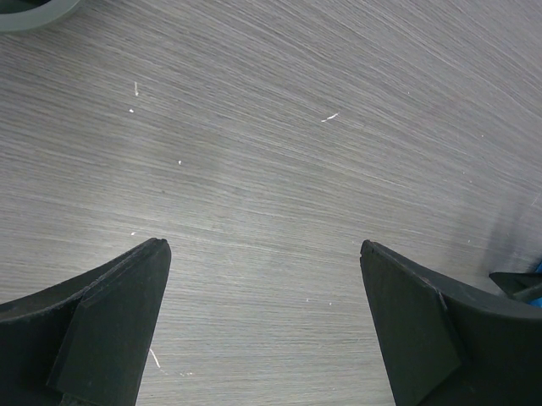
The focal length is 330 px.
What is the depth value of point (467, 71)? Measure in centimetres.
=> Approximately 41.6 centimetres
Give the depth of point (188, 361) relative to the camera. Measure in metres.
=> Approximately 0.329 metres
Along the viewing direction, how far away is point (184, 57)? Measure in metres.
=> Approximately 0.273 metres
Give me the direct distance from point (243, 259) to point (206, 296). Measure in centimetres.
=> Approximately 5.1 centimetres
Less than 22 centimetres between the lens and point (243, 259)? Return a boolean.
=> False
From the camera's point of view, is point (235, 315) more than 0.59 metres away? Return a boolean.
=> False
